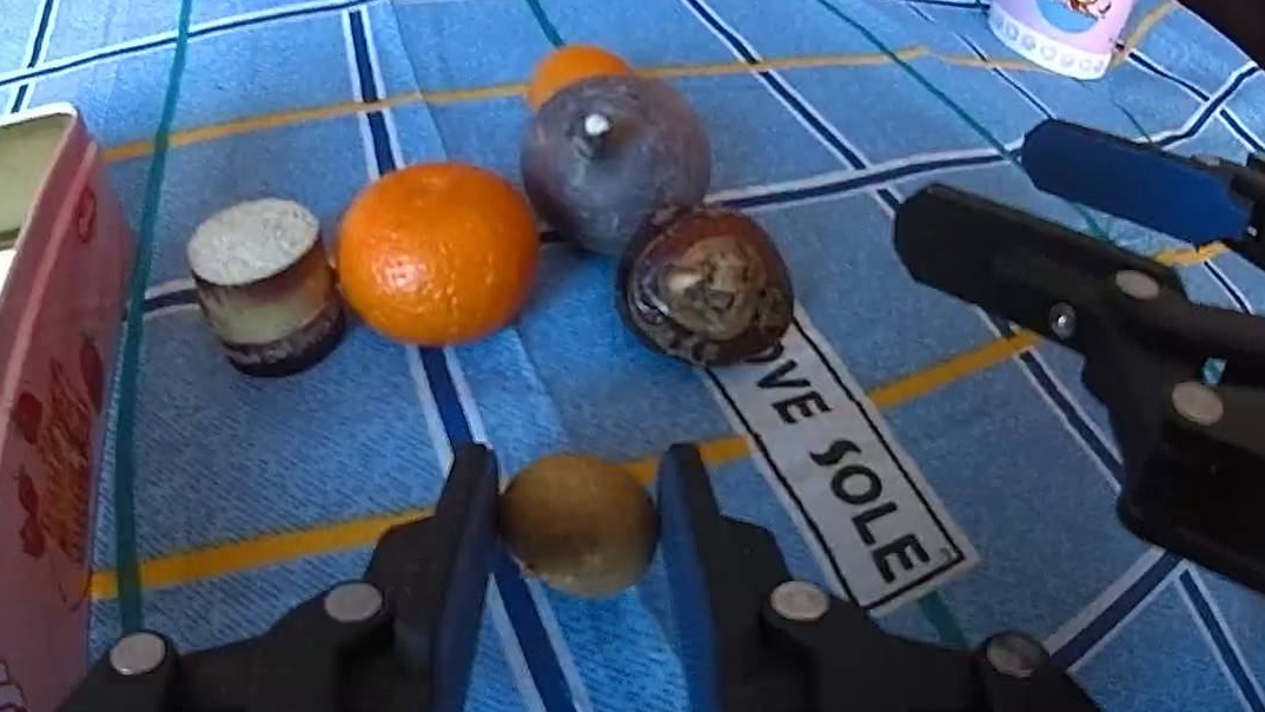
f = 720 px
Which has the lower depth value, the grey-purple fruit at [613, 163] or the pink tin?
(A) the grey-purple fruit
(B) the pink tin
B

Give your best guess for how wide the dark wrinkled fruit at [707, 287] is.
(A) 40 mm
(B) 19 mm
A

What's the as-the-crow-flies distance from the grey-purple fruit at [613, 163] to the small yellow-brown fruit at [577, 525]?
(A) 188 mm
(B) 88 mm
B

